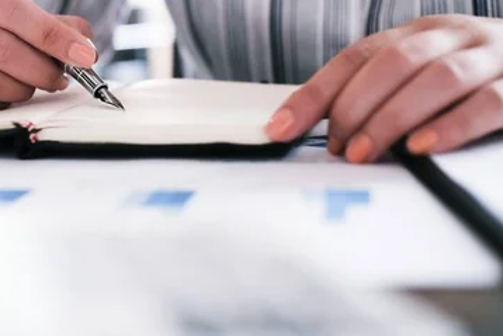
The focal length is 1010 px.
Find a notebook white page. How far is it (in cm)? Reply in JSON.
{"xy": [172, 114], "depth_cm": 49.3}
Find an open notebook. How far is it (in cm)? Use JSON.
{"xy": [94, 123], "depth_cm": 46.5}
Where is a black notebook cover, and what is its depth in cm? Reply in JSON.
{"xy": [59, 148], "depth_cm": 46.3}
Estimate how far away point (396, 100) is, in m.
0.430
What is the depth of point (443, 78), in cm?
42.9
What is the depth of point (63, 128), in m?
0.462
